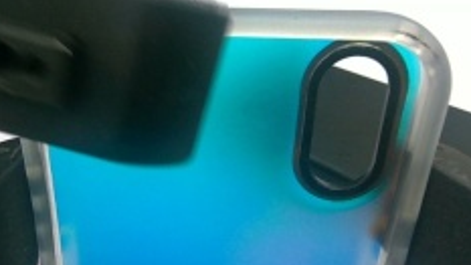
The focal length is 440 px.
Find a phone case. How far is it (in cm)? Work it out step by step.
Position in the image: (223, 261)
Edge pixels: (53, 211), (417, 211)
Span in the image = 417 - 53 = 364 px
True span ≈ 6.7 cm
Depth = focal length × true span / span in the image = 440 × 6.7 / 364 = 8.1 cm
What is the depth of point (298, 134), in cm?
7.6
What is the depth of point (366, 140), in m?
0.241
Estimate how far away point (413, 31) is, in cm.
7.0
